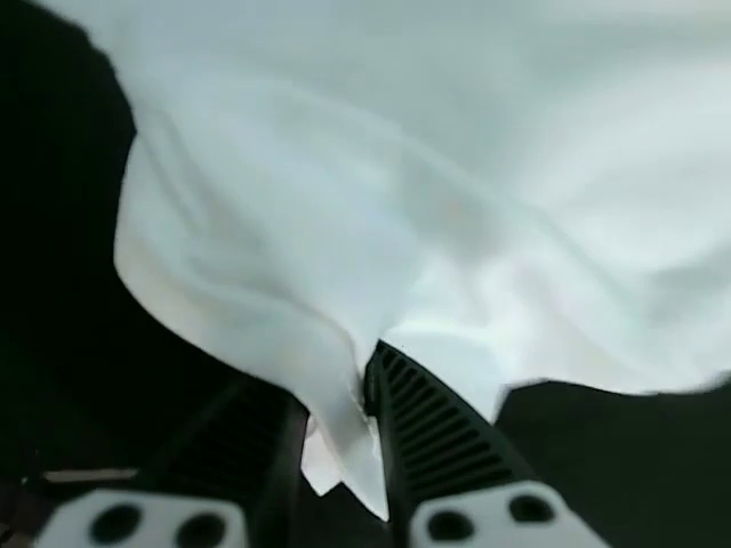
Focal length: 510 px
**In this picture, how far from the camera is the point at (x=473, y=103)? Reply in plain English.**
111 millimetres, roughly.

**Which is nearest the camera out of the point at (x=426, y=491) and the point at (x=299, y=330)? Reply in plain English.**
The point at (x=426, y=491) is closest.

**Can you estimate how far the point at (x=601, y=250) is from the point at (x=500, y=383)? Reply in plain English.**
Roughly 50 millimetres in a straight line.

